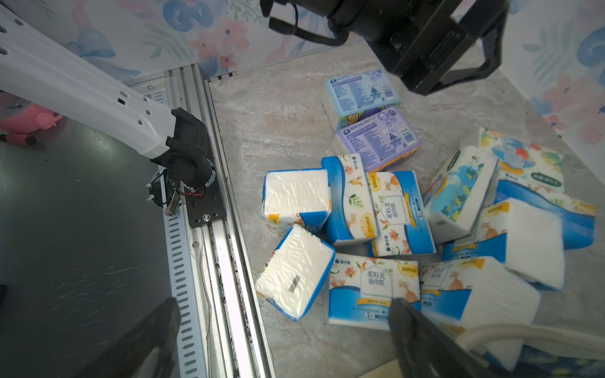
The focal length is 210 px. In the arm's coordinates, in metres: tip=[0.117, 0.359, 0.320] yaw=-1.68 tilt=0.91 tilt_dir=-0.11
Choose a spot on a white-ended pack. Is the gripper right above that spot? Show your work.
White-ended pack: pixel (295, 272)
Where the gripper would land: (289, 302)
Gap right in the image ~ 0.006 m
Gap up in the image ~ 0.031 m
Image right, in the arm's axes = (cos(yaw), sin(yaw)) = (cos(-1.68), sin(-1.68)) = (-0.109, -0.994)
Image up, in the arm's axes = (-sin(yaw), cos(yaw)) = (0.994, -0.109)
Move = gap right * image right + gap up * image up = 0.006 * (-0.109, -0.994) + 0.031 * (0.994, -0.109) = (0.030, -0.009) m
New position = tip + move = (0.117, 0.359) + (0.030, -0.009) = (0.147, 0.350) m
Distance to move = sqrt(0.030**2 + (-0.009)**2) = 0.031 m
Lined up (within 0.02 m)? 0.031 >= 0.02, so no
